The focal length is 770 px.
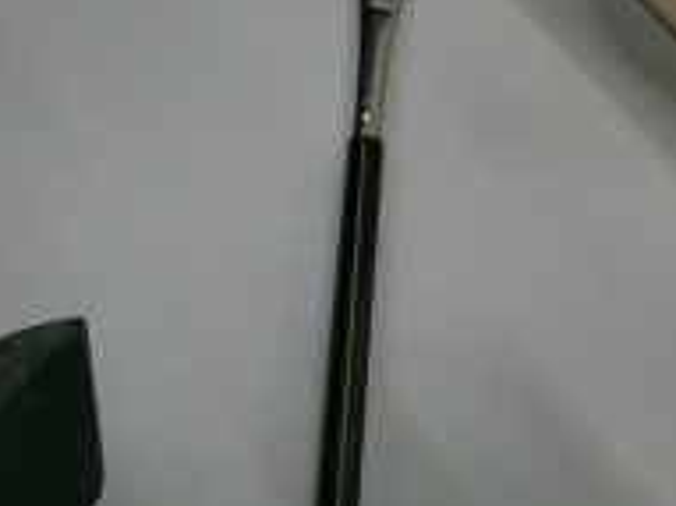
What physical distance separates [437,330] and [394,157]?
3.8cm

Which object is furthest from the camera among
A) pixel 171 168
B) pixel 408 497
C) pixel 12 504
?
pixel 171 168

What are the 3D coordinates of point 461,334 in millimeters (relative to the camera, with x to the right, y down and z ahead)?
(23, 15, 142)

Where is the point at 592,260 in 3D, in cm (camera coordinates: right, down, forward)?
(5.0, 0.1, 14.9)

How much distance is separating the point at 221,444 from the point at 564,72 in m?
0.106

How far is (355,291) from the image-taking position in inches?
5.58

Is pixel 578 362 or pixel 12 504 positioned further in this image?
pixel 578 362

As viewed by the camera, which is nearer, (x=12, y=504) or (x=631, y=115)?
(x=12, y=504)

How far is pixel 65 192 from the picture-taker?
0.498ft

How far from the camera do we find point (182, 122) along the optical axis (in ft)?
0.522

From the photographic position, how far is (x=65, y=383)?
87mm

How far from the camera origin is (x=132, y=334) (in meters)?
0.140

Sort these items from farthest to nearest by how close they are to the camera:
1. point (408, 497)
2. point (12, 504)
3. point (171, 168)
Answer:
1. point (171, 168)
2. point (408, 497)
3. point (12, 504)

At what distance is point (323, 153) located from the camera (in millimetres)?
157

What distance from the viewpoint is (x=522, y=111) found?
163mm

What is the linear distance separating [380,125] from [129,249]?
0.183 ft

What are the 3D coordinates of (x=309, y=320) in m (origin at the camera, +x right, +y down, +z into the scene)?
(-0.005, 0.013, 0.142)

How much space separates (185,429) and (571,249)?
0.081 m

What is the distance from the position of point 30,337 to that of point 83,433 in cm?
1.3

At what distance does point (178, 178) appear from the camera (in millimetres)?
154

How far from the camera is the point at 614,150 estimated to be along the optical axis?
15.9 cm

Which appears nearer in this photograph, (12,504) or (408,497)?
(12,504)

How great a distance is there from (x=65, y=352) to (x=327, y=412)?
5.7cm
